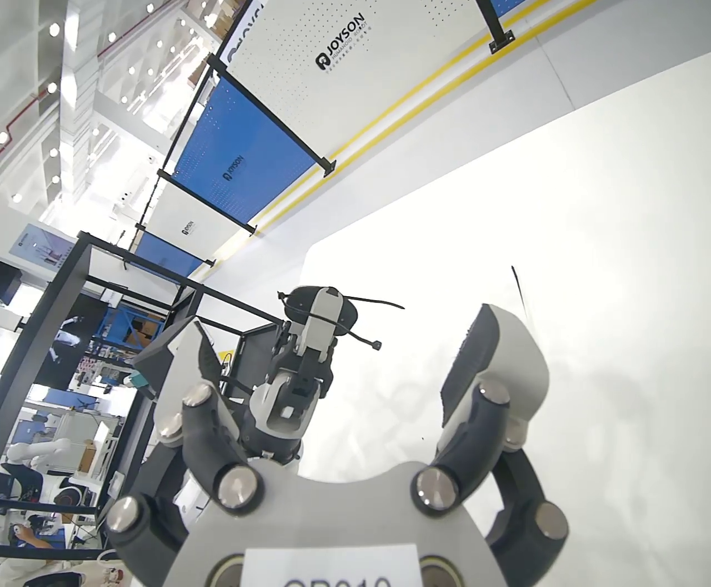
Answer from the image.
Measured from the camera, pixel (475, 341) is 9.1 centimetres away.
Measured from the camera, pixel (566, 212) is 31.3 centimetres away.
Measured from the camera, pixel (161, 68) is 370.0 centimetres away.
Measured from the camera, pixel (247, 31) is 168.6 centimetres away.
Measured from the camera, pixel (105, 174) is 403.2 centimetres away.
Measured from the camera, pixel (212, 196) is 317.7 centimetres away.
